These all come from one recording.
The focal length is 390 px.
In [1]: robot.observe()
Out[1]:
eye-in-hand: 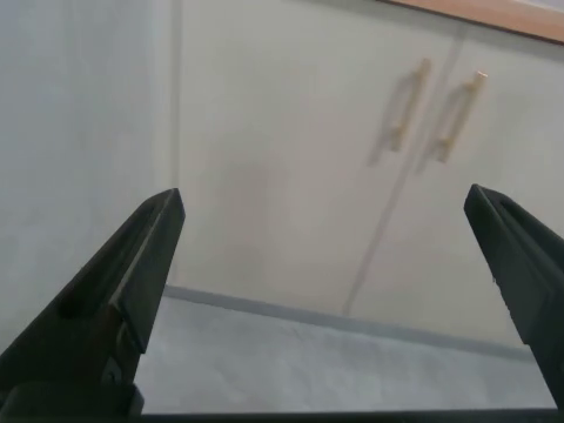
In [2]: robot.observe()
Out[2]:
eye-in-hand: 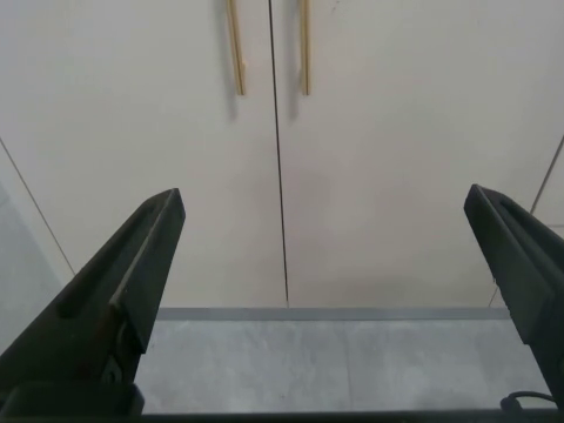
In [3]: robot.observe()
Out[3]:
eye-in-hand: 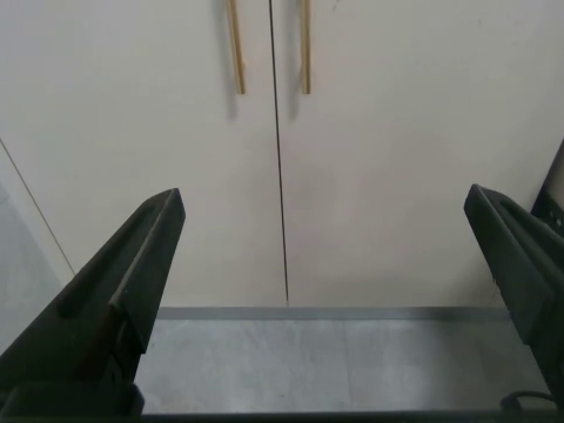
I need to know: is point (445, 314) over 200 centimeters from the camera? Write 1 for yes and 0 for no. 0
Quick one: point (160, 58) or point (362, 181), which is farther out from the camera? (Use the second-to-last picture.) point (362, 181)
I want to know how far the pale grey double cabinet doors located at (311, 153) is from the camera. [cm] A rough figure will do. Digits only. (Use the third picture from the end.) 65
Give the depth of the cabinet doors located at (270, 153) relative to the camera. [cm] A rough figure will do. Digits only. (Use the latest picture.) 55
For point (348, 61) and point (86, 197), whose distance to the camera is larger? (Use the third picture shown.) point (86, 197)
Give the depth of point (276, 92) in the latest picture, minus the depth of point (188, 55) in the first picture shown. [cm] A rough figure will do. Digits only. -8
